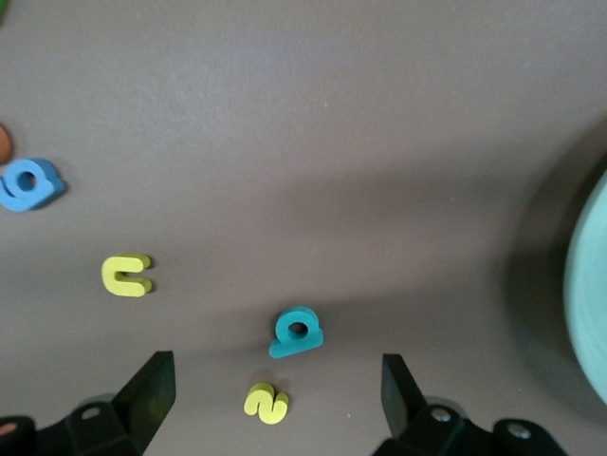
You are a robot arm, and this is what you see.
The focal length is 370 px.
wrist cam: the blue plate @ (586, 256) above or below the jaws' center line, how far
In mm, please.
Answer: up by 47
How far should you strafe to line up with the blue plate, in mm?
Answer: right by 139
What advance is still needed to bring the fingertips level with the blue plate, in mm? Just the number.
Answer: 6
